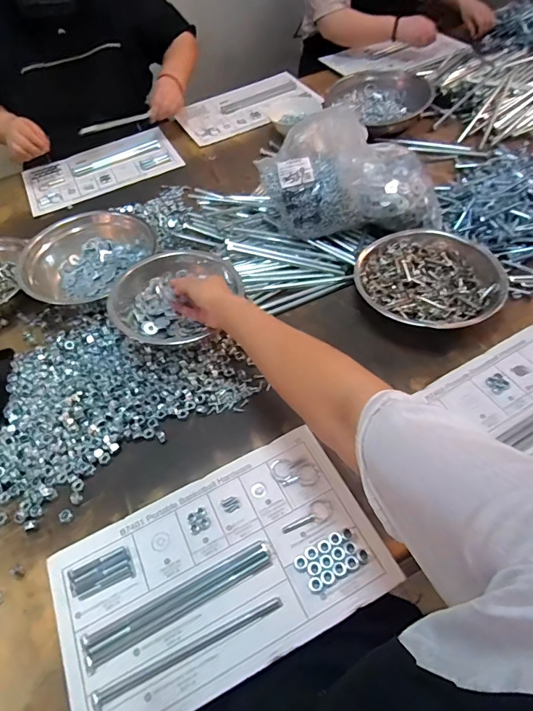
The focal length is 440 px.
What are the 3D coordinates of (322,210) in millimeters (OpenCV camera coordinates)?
(96, -251, 766)

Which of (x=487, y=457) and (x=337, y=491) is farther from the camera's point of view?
(x=337, y=491)

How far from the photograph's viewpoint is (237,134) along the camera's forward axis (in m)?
1.136

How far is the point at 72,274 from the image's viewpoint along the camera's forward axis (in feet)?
2.886

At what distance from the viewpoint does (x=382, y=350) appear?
2.305 ft

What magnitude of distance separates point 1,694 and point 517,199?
1048mm

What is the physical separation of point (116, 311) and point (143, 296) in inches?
3.66

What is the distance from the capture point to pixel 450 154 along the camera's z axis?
0.998 m

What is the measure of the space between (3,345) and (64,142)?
0.664 m

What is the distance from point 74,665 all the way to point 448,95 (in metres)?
1.340

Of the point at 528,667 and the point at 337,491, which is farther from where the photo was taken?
the point at 337,491

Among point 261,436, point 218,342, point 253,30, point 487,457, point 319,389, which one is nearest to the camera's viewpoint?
point 487,457

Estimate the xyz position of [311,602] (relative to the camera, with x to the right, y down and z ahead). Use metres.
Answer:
(0.050, 0.280, 0.510)

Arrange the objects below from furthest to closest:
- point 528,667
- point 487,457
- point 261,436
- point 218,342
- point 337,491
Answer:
point 218,342, point 261,436, point 337,491, point 487,457, point 528,667

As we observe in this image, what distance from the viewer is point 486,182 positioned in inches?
34.91

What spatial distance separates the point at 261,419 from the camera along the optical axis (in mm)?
662

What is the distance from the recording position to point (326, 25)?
129.8 centimetres

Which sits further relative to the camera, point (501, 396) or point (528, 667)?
point (501, 396)

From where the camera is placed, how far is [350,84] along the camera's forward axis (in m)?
1.159

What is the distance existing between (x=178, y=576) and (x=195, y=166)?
905mm

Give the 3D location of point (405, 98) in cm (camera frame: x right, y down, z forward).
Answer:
(35.8, -66.5, 114.4)

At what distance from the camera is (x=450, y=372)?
2.223 ft

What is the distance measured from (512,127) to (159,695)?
4.026ft
